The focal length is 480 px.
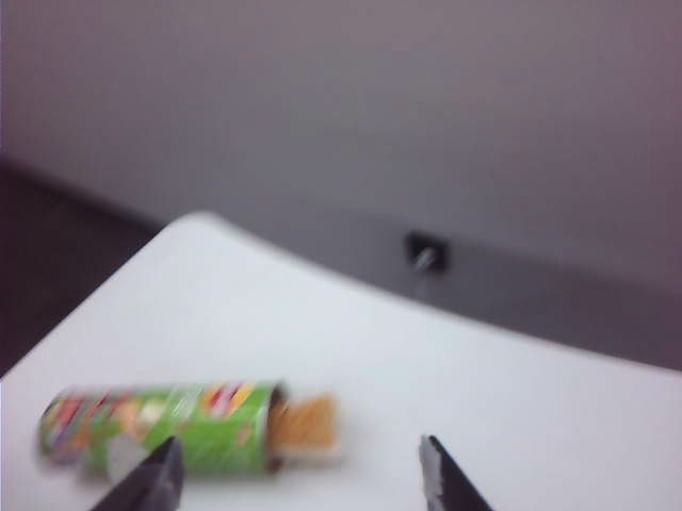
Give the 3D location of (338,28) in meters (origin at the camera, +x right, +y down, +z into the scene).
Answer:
(-0.013, -0.334, 0.720)

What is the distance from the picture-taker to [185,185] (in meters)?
1.380

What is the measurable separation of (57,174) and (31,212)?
1.027 ft

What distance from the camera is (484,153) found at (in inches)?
29.02

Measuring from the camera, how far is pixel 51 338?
0.587 meters

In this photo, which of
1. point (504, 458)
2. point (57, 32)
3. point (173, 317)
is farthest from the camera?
point (57, 32)

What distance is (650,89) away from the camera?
21.44 inches

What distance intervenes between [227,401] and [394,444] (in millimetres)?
146

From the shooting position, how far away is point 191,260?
2.085 feet

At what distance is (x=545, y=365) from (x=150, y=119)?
112.0cm

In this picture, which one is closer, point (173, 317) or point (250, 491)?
point (250, 491)

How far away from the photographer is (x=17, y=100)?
157.4cm

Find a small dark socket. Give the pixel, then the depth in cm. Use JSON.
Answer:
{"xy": [426, 253], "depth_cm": 101.4}

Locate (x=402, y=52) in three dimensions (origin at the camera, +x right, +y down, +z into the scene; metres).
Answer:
(0.078, -0.285, 0.688)

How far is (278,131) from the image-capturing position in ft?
3.211

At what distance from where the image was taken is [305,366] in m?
0.488

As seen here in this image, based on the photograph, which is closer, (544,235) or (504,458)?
(504,458)

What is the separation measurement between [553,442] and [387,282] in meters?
0.803

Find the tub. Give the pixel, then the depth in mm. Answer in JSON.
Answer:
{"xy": [160, 426], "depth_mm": 394}
